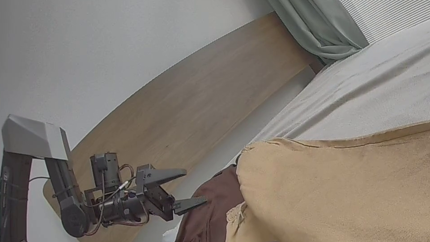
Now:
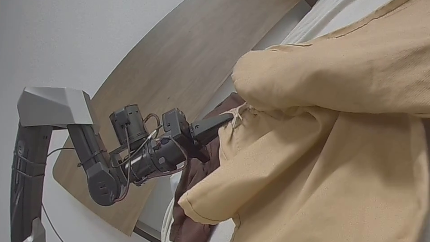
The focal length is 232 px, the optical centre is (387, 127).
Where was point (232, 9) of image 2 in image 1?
[240, 68]
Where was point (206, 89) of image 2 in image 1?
[204, 144]
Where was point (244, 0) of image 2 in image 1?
[252, 61]
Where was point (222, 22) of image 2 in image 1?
[228, 79]
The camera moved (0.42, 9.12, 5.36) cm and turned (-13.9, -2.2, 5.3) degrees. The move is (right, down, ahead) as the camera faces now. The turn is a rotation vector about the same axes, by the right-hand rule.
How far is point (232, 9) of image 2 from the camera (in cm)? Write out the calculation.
In image 1: (240, 68)
Lens distortion: too large to triangulate
Estimated depth ~ 88.4 cm
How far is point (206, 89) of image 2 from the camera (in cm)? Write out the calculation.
In image 1: (204, 144)
Lens distortion: too large to triangulate
Estimated depth ~ 78.5 cm
